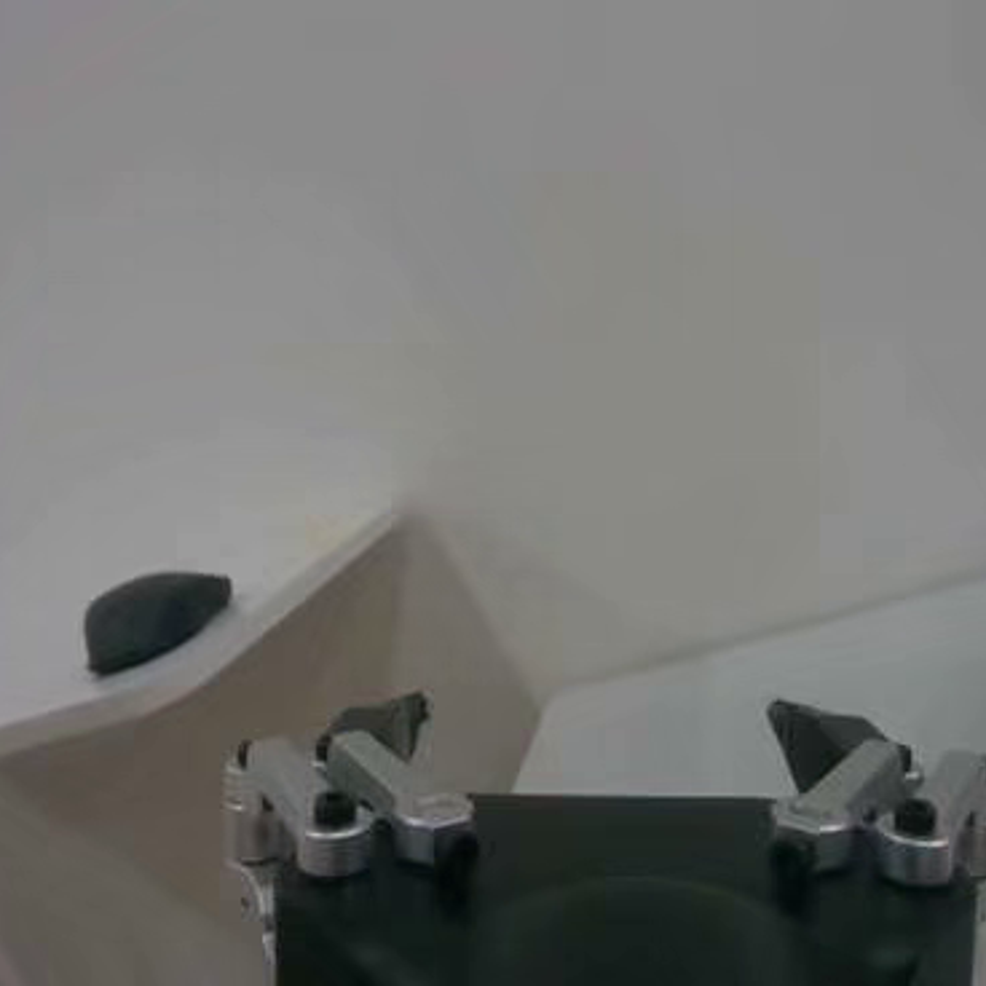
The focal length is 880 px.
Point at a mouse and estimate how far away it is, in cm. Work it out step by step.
Location: (154, 612)
Edges: (87, 646), (226, 577)
Size in pixels = sqrt((226 - 87)^2 + (646 - 577)^2) = 155 px
Real size ≈ 9.0 cm
Distance = focal length * real size / size in pixels = 880 * 9.0 / 155 = 51.1 cm
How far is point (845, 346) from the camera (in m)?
0.656
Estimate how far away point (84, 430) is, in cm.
77.4
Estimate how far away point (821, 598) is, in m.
0.714
